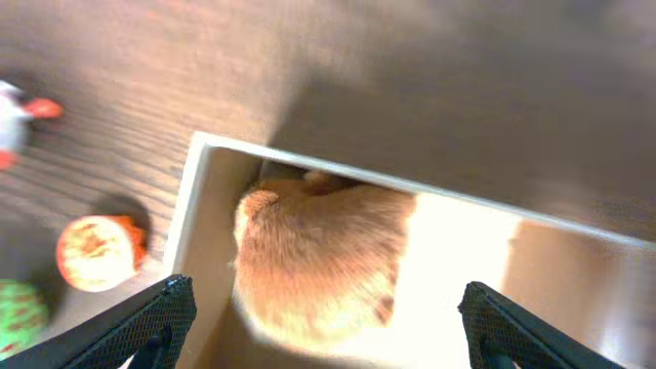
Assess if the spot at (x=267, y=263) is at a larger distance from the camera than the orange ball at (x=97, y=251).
no
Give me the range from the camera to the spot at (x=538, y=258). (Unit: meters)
Estimated at 0.227 m.
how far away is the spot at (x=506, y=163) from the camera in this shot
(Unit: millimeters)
Estimated at 229 mm.
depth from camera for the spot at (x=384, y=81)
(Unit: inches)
Approximately 9.3 in.
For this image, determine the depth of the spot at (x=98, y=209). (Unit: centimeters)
The depth is 25.3 cm.
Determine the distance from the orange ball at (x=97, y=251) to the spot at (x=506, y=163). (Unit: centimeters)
Just about 28.7 cm.
